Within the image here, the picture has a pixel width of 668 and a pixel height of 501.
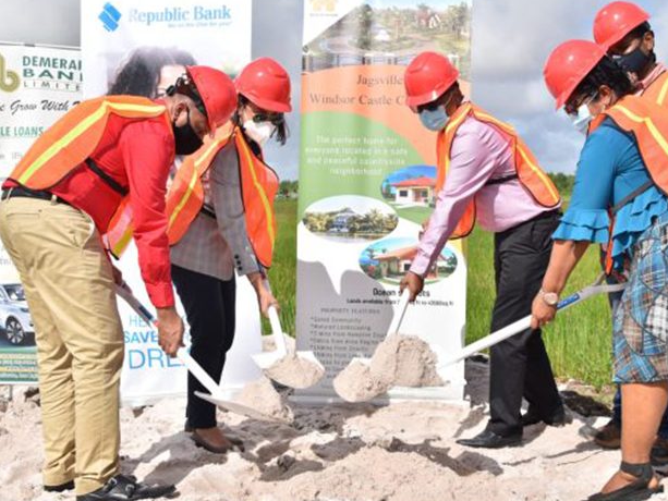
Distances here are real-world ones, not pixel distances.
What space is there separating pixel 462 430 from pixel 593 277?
5.52m

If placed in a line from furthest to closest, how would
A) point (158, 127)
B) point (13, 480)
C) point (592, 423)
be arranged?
point (592, 423) > point (13, 480) > point (158, 127)

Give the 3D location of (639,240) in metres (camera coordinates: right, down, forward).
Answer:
(1.09, -0.04, 2.80)

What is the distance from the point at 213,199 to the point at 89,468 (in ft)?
4.07

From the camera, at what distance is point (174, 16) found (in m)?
4.36

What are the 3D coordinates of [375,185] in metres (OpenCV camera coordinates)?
(0.23, -0.37, 4.45)

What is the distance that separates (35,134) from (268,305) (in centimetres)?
201

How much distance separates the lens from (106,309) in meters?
2.93

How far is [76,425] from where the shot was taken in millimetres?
2952

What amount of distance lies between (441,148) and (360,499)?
1.60 m

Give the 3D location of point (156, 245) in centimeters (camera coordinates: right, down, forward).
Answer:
(-62, -2, 280)

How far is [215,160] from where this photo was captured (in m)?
3.50

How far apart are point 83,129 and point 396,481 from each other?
1775 mm

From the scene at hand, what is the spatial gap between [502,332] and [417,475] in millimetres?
661

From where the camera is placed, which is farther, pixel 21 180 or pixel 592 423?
pixel 592 423

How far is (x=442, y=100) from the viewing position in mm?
3696

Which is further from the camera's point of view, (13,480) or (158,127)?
(13,480)

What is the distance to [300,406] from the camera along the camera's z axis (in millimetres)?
4519

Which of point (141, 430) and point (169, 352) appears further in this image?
point (141, 430)

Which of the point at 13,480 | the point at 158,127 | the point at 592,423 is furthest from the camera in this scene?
the point at 592,423

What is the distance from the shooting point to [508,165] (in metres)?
3.60

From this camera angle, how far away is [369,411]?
175 inches

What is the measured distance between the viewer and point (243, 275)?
3614mm
